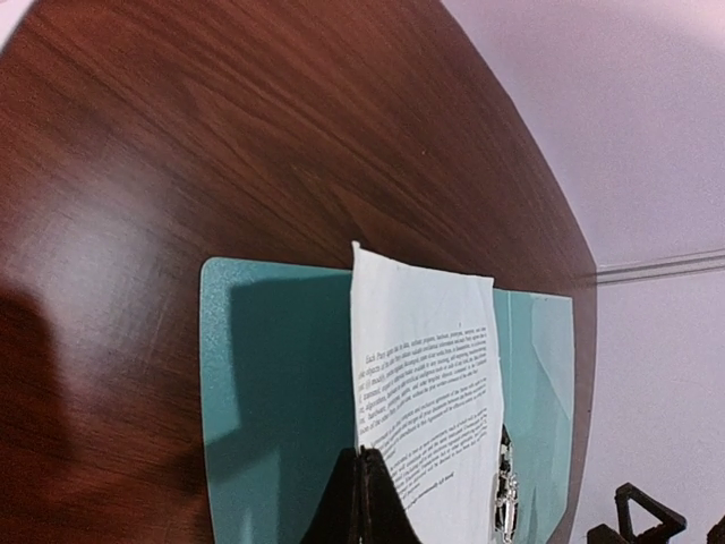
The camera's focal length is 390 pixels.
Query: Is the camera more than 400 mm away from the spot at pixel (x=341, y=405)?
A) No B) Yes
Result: A) No
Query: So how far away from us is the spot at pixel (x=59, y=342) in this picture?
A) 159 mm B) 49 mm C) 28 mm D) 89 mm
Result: D) 89 mm
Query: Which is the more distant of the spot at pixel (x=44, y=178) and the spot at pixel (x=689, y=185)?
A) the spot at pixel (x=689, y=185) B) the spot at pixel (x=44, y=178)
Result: A) the spot at pixel (x=689, y=185)
